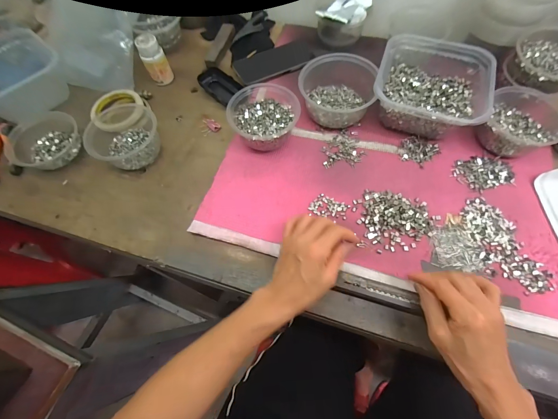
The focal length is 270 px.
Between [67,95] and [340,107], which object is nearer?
[340,107]

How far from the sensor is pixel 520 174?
1.400ft

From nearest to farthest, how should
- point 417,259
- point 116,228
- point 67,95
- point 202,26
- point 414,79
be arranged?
1. point 417,259
2. point 116,228
3. point 414,79
4. point 67,95
5. point 202,26

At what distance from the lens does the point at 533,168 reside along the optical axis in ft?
1.408

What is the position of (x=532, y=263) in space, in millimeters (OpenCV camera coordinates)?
(343, 73, 367)

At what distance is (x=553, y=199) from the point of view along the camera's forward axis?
406 millimetres

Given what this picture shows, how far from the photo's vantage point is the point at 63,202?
44.6 cm

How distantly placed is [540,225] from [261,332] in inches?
16.65

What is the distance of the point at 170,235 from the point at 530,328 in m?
0.497

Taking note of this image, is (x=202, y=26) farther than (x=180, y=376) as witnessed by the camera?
Yes

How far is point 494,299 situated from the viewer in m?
0.299

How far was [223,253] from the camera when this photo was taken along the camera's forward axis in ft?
1.332

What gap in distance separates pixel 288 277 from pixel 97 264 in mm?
1032

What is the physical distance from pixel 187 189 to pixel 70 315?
61.3 cm

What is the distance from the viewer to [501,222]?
0.392 metres

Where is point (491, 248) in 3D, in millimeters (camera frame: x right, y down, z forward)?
(297, 54, 379)

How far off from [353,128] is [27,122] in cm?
59.0

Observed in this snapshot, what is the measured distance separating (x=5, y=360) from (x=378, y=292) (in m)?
0.500

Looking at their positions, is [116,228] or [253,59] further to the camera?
[253,59]

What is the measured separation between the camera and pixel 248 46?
23.52 inches

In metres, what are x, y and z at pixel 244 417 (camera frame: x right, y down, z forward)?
(-0.059, 0.352, 0.460)

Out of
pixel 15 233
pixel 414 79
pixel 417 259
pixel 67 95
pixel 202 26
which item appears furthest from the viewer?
pixel 15 233

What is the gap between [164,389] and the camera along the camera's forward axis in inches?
11.42
